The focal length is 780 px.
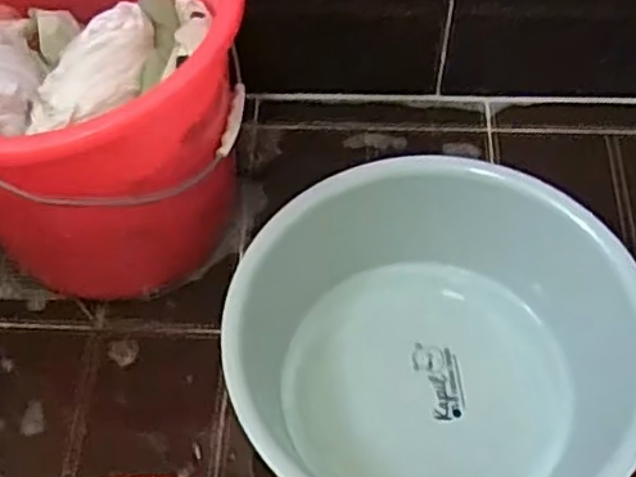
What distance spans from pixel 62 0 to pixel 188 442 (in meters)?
0.475

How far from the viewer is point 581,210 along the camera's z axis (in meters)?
0.765

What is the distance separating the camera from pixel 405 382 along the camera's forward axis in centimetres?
82.3

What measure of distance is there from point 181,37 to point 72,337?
0.340 m

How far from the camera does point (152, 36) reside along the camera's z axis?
2.580 ft

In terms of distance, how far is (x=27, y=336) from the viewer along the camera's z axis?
84.8cm

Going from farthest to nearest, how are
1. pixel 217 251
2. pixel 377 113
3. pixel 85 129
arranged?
pixel 377 113, pixel 217 251, pixel 85 129

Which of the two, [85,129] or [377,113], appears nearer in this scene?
[85,129]

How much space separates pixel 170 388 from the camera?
2.712 ft

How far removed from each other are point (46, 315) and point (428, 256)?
428 mm

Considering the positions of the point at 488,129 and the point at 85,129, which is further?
the point at 488,129

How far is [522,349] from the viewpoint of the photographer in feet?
2.665

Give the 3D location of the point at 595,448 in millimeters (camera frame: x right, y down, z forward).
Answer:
(245, 185, 683)

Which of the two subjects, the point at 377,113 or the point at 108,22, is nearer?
the point at 108,22

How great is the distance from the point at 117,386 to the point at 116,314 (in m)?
0.086

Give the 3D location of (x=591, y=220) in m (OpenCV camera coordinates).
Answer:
(0.262, -0.016, 0.758)

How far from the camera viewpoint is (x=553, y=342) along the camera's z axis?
804 mm

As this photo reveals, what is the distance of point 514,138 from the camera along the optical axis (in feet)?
3.338

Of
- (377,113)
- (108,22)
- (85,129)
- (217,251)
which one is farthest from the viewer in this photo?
(377,113)

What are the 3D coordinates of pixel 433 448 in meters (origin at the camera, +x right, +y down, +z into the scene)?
(0.119, 0.215, 0.792)

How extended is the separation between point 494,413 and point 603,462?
151mm

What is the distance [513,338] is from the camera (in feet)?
2.681

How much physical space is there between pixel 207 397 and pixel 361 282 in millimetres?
207
